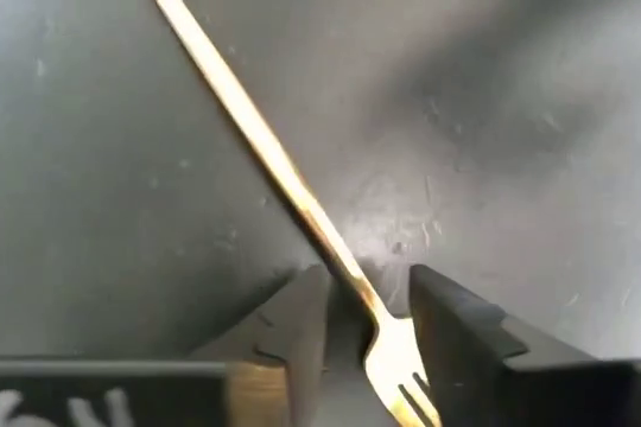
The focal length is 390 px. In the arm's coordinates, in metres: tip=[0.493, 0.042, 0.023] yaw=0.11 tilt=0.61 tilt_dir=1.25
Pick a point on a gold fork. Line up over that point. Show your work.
Gold fork: pixel (292, 195)
Spot straight below the gripper: (353, 281)
Gap right in the picture ≈ -0.020 m
Gap up in the picture ≈ 0.026 m
Picture right, in the arm's axes = (cos(yaw), sin(yaw)) = (cos(0.11), sin(0.11)) = (0.994, 0.110)
Picture up, in the arm's axes = (-sin(yaw), cos(yaw)) = (-0.110, 0.994)
Move = gap right × picture right + gap up × picture up = -0.020 × (0.994, 0.110) + 0.026 × (-0.110, 0.994) = (-0.023, 0.024) m
Target = tip + move = (0.493, 0.042) + (-0.023, 0.024) = (0.470, 0.066) m
Distance to move = √((-0.023)² + 0.024²) = 0.033 m
Already lined up (within 0.02 m)? 0.033 ≥ 0.02, so no
